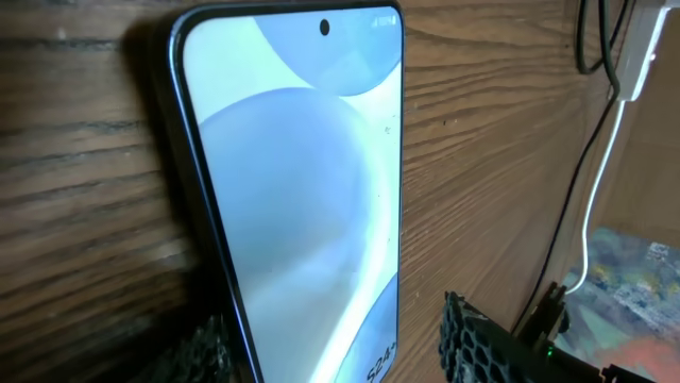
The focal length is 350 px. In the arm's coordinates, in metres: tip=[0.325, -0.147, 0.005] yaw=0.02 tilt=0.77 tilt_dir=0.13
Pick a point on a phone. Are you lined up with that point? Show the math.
Phone: pixel (279, 75)
Going straight down, the gripper lands at: (309, 293)
Gap right in the image ≈ -0.007 m
Gap up in the image ≈ 0.062 m
Image right, in the arm's axes = (cos(yaw), sin(yaw)) = (cos(0.02), sin(0.02)) = (1.000, 0.020)
Image up, in the arm's axes = (-sin(yaw), cos(yaw)) = (-0.020, 1.000)
Move = gap right × image right + gap up × image up = -0.007 × (1.000, 0.020) + 0.062 × (-0.020, 1.000) = (-0.008, 0.062) m
New position = tip + move = (0.325, -0.147) + (-0.008, 0.062) = (0.317, -0.085) m
Length of the move = √((-0.008)² + 0.062²) = 0.063 m
Lined up (within 0.02 m)? 0.063 ≥ 0.02, so no
